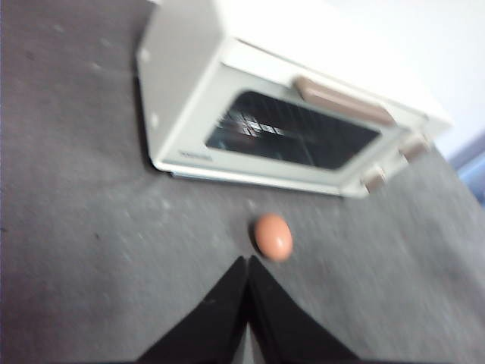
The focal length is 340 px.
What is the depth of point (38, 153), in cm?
34.8
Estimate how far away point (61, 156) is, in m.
0.359
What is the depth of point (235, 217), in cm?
43.8
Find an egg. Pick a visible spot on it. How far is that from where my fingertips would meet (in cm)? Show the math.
Where the fingertips would meet: at (251, 265), depth ~ 12.3 cm
Egg: at (273, 237), depth ~ 41.1 cm
Forward = object depth - fingertip depth = 41.1 - 12.3 = 28.8 cm
Right of the fingertips ~ 2.9 cm
Down from the fingertips ~ 3.6 cm
Total distance = sqrt(forward**2 + right**2 + down**2) = sqrt(28.8**2 + 2.9**2 + 3.6**2) = 29.2 cm
